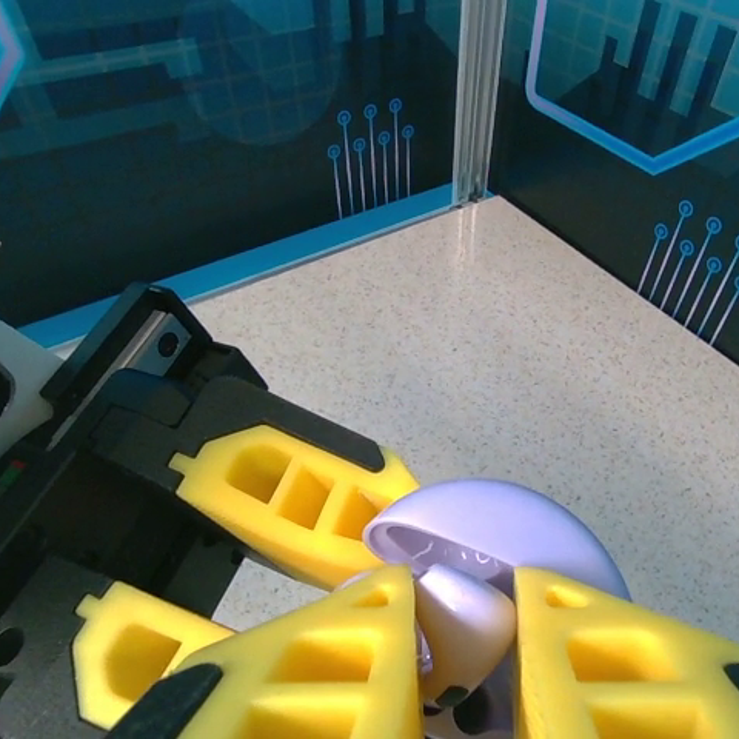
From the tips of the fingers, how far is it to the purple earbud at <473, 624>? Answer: 0.4 inches
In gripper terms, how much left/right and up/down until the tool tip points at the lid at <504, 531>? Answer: right by 0.2 inches / up by 0.4 inches
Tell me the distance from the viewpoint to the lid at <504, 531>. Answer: 3.6 inches
